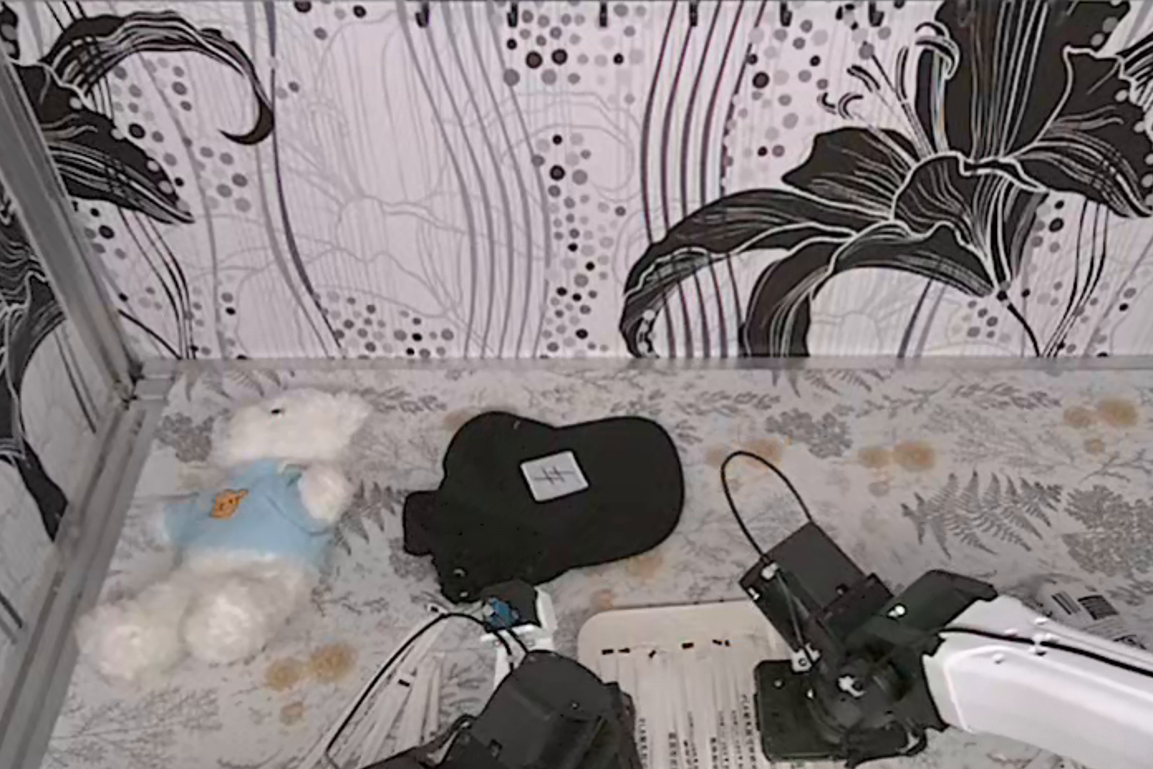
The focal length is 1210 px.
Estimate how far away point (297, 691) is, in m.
1.003
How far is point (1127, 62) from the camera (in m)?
1.034
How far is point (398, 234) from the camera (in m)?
1.160
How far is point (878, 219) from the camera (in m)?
1.154
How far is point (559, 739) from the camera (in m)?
0.668
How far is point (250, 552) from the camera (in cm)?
100.2
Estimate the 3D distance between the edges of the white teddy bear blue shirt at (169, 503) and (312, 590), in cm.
17.1
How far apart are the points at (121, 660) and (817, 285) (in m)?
0.726
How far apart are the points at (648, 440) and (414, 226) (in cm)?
30.2
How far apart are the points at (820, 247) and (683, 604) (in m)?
0.385
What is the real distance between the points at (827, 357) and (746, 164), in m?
0.251
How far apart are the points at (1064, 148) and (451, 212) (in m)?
0.566
